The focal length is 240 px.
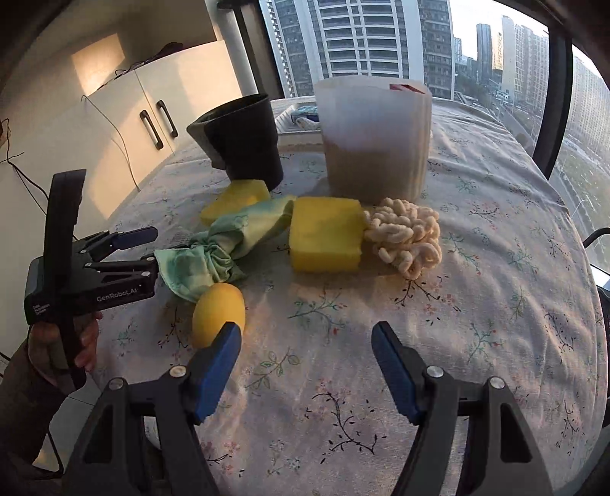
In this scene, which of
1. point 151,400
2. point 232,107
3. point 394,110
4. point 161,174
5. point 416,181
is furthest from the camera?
point 161,174

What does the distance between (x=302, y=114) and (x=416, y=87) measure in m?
0.269

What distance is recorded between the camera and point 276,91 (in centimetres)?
76.4

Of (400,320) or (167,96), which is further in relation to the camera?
(167,96)

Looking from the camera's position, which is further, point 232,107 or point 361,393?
point 232,107

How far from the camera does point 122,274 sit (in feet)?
0.451

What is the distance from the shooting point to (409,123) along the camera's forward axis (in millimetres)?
151

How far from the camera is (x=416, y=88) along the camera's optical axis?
0.169 metres

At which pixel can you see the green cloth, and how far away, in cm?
(229, 240), 17.9 cm

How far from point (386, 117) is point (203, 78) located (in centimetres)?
73.1

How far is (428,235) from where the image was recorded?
0.165 m

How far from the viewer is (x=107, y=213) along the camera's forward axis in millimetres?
415

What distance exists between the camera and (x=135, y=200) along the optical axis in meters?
0.378

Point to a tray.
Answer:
(294, 122)

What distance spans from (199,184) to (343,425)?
37.2 centimetres

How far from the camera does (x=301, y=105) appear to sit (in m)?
0.430

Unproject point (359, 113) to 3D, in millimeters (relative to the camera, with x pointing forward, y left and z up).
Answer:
(155, -43, 121)

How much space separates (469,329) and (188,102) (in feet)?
2.704

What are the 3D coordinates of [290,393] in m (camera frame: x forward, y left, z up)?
(0.140, 0.010, -0.086)
